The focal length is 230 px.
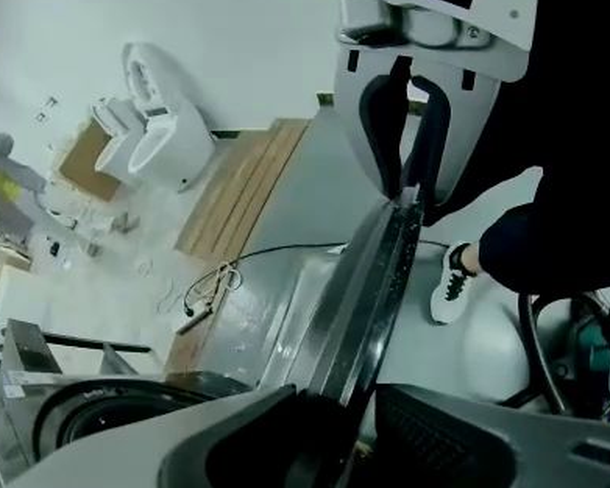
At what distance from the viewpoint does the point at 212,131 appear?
1876mm

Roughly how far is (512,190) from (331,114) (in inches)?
38.60

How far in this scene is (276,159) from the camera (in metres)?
1.340

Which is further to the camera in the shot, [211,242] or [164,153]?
[164,153]

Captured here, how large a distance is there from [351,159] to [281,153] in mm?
479

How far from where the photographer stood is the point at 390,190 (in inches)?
7.08

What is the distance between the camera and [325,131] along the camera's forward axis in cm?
118.1

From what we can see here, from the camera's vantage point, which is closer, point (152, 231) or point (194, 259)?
point (194, 259)

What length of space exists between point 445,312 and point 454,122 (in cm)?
71.2

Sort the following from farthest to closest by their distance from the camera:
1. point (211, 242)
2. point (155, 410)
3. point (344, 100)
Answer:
1. point (211, 242)
2. point (155, 410)
3. point (344, 100)

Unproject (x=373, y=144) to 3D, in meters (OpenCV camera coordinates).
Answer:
(0.048, -0.074, 0.163)

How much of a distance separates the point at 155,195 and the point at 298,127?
4.588ft

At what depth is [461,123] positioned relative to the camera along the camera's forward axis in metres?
0.115

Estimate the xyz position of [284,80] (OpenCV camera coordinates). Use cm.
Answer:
(-13.2, -94.8, 124.9)

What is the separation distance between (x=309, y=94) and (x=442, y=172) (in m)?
1.400

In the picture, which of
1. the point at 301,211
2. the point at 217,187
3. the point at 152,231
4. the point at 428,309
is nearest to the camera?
the point at 428,309

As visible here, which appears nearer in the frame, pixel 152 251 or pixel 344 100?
pixel 344 100

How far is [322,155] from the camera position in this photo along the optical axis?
3.645ft

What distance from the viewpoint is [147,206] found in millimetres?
1903

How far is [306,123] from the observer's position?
1.399 metres

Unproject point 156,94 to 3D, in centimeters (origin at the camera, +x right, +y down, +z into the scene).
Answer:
(-99.9, -101.7, 135.5)

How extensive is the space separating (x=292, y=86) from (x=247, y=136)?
0.480m

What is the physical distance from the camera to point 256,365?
0.777m
